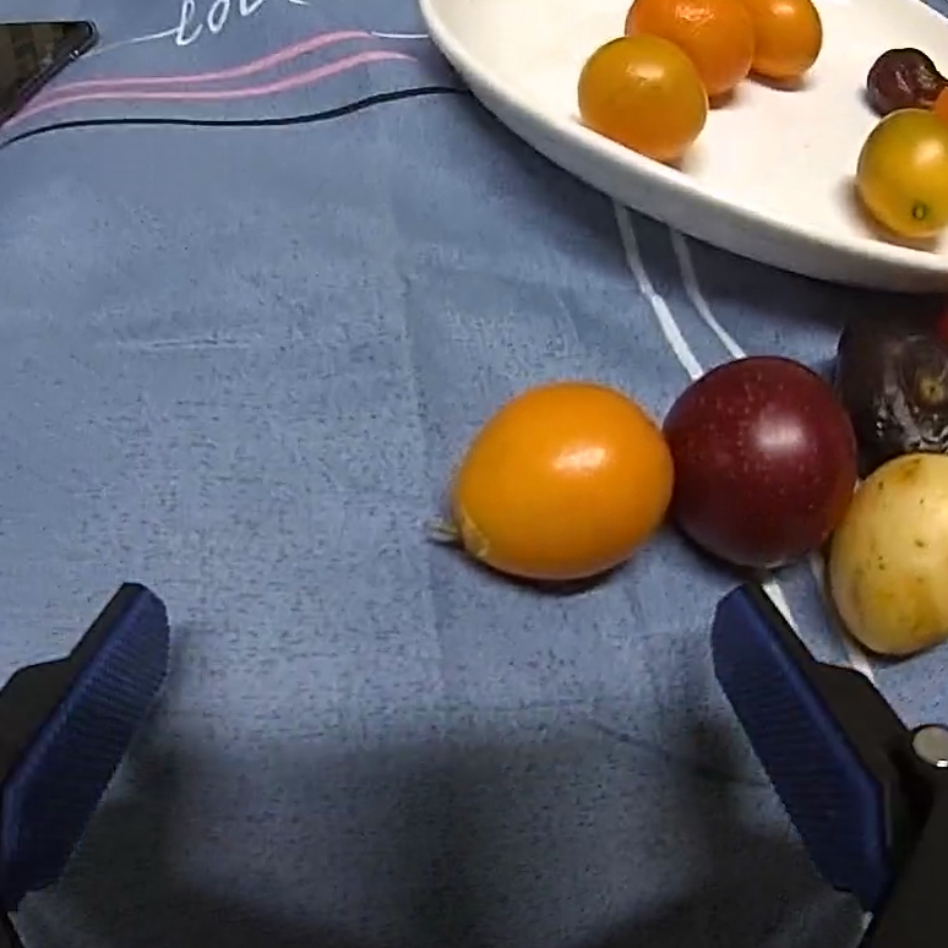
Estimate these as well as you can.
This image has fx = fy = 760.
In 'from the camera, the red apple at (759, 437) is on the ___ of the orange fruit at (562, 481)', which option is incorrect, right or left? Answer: left
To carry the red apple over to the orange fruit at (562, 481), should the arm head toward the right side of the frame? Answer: no
